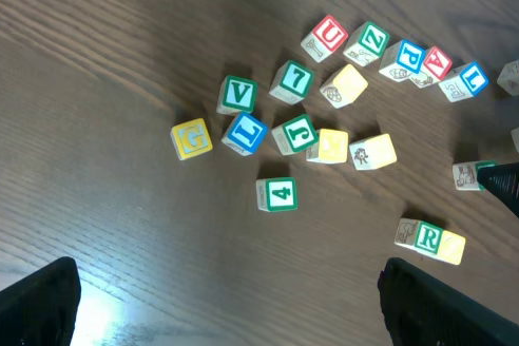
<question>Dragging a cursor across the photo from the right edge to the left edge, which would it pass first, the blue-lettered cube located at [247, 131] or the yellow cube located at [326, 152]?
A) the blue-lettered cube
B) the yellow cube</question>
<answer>B) the yellow cube</answer>
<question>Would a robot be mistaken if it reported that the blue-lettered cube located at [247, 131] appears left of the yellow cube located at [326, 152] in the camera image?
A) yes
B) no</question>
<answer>B) no</answer>
